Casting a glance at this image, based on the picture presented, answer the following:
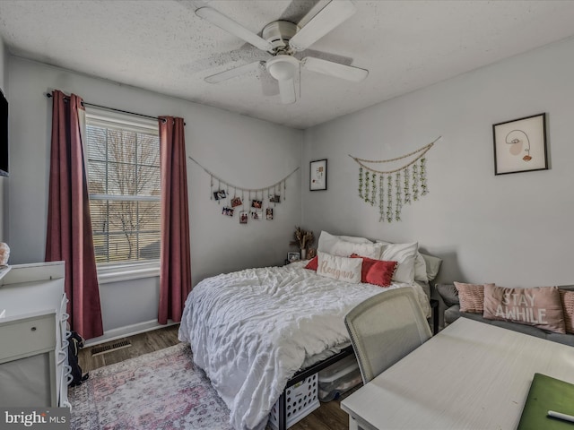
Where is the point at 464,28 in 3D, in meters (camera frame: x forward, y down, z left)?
(1.84, -1.26, -1.19)

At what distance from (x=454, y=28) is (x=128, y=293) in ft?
11.5

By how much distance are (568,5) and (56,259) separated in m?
4.01

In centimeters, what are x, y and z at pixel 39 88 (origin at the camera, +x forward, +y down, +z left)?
(227, -106, 206)

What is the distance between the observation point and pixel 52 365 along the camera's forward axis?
1151 mm

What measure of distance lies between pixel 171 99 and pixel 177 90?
207mm

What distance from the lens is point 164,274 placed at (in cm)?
281

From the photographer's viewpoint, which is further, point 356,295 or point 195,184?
point 195,184

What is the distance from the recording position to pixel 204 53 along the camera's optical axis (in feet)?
6.96

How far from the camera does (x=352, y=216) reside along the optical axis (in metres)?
3.43

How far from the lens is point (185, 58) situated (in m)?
2.20

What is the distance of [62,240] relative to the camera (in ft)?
7.48

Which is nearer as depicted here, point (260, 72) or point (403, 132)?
point (260, 72)

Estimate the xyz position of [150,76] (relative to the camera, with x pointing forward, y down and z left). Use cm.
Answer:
(249, -126, 125)

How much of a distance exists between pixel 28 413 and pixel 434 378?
63.0 inches

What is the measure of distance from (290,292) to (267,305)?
0.35 metres

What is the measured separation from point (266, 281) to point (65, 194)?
187 centimetres

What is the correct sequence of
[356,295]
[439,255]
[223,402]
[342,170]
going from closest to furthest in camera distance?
[223,402]
[356,295]
[439,255]
[342,170]

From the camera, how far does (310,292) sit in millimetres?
2299

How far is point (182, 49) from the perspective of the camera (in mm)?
2068

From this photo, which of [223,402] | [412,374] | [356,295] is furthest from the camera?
[356,295]

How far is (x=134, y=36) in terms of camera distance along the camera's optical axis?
1911 millimetres
